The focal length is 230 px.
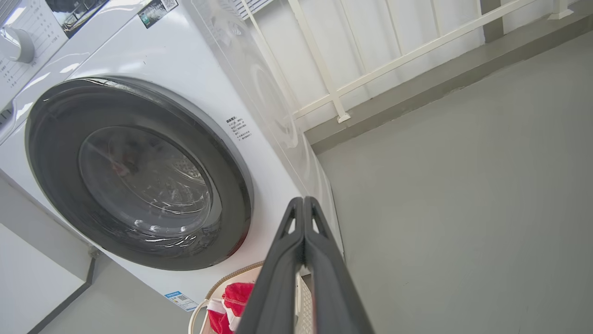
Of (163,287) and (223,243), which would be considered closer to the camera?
(223,243)

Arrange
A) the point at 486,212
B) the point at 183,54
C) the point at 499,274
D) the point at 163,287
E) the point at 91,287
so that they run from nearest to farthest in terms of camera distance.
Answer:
the point at 183,54, the point at 499,274, the point at 486,212, the point at 163,287, the point at 91,287

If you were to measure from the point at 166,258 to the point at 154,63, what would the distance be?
18.57 inches

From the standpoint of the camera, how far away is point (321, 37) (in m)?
1.268

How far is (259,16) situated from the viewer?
4.012 feet

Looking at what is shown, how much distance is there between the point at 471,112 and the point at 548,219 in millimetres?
614

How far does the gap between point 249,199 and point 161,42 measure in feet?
1.010

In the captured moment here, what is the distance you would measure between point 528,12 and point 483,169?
1.146 m

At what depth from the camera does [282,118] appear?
0.647 meters

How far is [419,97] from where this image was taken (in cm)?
115.2

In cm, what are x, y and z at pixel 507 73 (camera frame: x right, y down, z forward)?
(98.9, -51.0, 100.9)

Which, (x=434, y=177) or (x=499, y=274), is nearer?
(x=499, y=274)

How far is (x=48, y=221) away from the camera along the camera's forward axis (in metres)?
1.609

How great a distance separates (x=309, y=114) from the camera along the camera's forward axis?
4.785 feet

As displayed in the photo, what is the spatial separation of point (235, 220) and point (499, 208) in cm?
65.5

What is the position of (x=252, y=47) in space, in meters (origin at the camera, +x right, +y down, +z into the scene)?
(-0.125, -0.402, 0.664)

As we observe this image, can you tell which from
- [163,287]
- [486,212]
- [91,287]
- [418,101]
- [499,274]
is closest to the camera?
[499,274]

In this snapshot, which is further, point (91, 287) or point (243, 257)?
point (91, 287)

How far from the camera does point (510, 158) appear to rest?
2.143 feet

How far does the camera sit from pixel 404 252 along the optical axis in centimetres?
59.7

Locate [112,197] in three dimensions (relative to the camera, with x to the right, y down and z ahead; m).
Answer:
(-0.463, 0.034, 0.570)

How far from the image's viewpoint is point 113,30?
350mm

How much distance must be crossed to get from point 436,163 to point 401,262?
42.0cm
